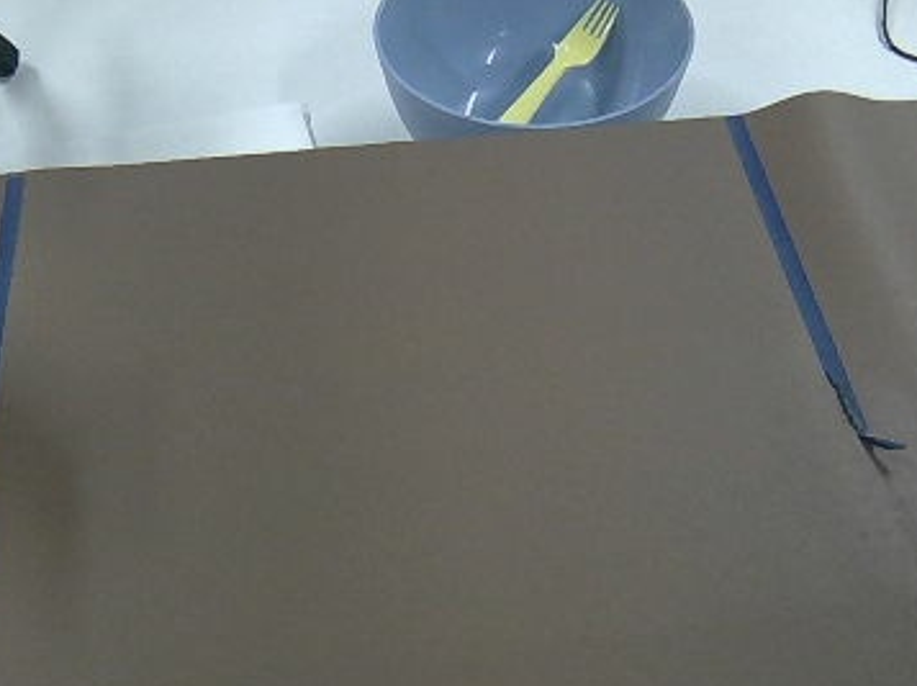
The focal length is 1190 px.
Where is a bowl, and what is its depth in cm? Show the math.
Location: (466, 29)
Opposite edges: (377, 46), (689, 20)
Apparent span = sqrt((689 - 377)^2 + (46 - 20)^2) = 313 px
True span ≈ 19.4 cm
Distance from the camera = focal length * true span / apparent span = 1190 * 19.4 / 313 = 73.8 cm
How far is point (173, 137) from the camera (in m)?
0.822
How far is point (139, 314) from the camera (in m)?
0.590
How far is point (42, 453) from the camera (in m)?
0.540
